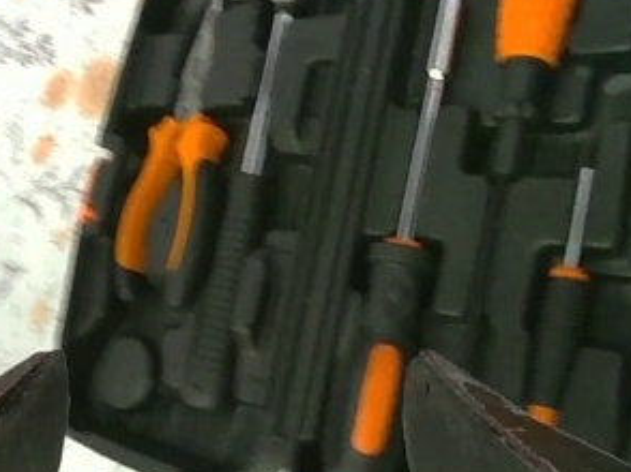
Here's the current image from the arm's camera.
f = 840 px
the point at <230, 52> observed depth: 39.8cm.
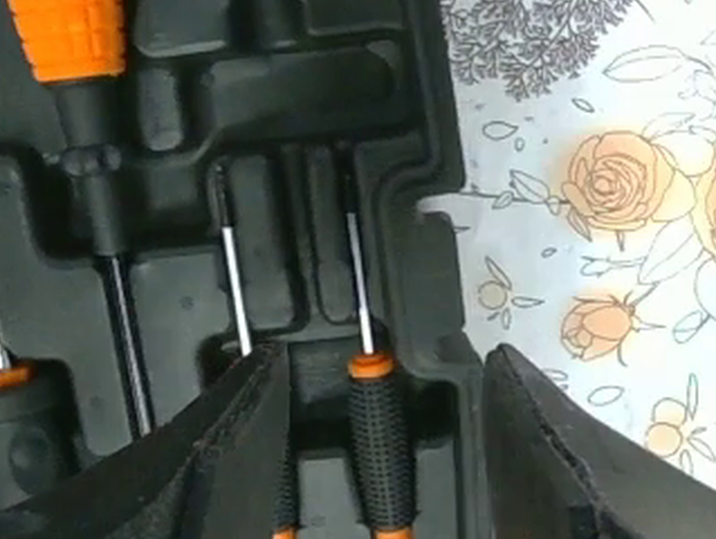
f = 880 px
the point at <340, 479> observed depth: 21.9cm.
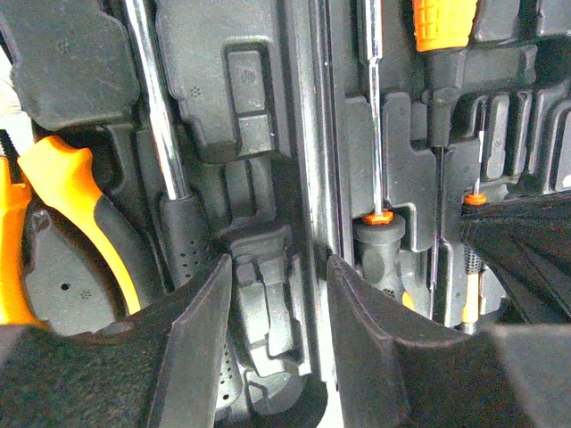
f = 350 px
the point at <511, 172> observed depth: 18.4cm.
